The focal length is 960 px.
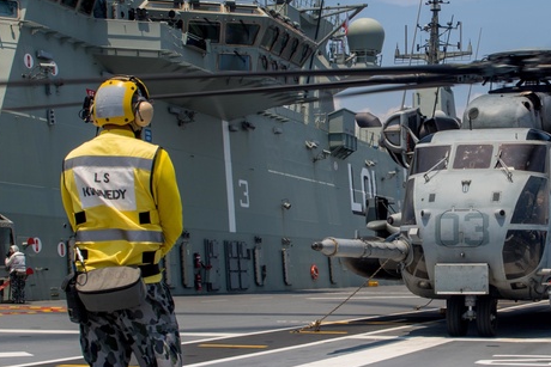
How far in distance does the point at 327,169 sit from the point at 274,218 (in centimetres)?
473

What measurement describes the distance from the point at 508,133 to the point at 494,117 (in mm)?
477

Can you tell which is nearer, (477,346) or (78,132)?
(477,346)

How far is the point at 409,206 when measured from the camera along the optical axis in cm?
1169

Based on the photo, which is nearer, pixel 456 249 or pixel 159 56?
pixel 456 249

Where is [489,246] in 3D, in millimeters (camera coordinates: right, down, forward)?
(2448, 730, 10845)

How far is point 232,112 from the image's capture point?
24.9 metres

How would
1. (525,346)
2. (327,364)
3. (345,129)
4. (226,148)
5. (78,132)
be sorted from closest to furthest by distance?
(327,364) → (525,346) → (78,132) → (226,148) → (345,129)

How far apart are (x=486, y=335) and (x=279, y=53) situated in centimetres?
1566

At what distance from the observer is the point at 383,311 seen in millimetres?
16543

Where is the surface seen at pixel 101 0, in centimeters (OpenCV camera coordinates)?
(-388, -412, 2225)

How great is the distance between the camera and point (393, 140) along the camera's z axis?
13.5 meters

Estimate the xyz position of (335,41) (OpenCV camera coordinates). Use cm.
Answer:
(198, -465, 3140)

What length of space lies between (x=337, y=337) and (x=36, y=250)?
963cm

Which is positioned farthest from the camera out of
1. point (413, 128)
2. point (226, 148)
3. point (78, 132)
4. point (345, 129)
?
point (345, 129)

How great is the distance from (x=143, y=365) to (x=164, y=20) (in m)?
20.7

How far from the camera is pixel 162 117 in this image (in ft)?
76.6

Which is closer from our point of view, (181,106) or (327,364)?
(327,364)

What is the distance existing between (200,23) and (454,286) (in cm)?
1496

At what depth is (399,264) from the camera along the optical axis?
41.1ft

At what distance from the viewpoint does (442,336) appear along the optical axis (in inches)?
442

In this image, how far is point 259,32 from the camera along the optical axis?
24691 mm

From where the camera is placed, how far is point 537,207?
11.2 metres
